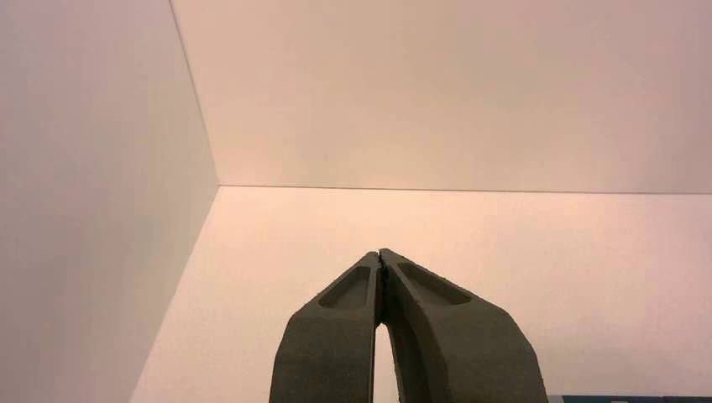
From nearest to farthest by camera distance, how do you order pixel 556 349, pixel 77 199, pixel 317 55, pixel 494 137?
pixel 77 199
pixel 556 349
pixel 317 55
pixel 494 137

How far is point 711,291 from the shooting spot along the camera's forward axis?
21.01 inches

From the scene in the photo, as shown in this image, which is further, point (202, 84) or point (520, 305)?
point (202, 84)

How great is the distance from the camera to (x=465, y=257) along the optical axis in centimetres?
57.8

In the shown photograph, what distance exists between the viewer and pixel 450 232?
2.026ft

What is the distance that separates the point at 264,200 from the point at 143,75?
28.8 cm

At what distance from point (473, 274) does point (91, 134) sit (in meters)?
0.520

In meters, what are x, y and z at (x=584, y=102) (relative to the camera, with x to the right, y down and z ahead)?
(0.366, -0.161, 0.575)

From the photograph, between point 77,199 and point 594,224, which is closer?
point 77,199

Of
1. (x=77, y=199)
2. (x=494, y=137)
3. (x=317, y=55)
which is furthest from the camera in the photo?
(x=494, y=137)

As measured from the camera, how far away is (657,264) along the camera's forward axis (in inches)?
22.37

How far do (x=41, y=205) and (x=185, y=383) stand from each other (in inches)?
10.24

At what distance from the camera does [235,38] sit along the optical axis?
0.529 meters

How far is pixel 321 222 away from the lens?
0.634 metres

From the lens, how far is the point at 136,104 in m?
0.441

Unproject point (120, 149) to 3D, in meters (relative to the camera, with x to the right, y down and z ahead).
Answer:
(-0.270, -0.061, 0.415)

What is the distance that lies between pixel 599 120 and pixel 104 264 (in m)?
0.737

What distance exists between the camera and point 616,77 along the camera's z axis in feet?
1.802

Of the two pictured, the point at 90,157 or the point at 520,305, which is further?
the point at 520,305

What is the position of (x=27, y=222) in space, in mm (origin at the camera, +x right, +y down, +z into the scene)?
(-278, 16, 305)

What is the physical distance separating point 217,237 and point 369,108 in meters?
0.331

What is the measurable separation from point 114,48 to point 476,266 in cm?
55.6

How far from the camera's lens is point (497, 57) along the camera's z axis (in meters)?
0.535
